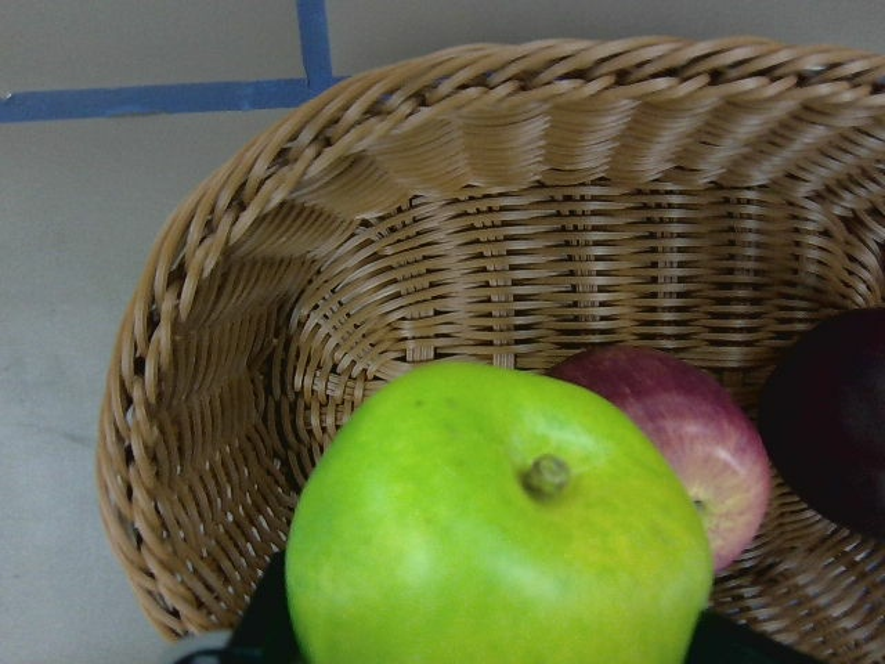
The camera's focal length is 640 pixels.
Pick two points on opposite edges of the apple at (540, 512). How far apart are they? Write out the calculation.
True size ~ 7.3 cm
Endpoints: (295, 512), (696, 512)
Size in pixels = 696 - 295 = 401 px
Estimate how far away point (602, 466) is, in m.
0.115
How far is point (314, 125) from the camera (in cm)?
17.0
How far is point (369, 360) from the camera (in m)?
0.248
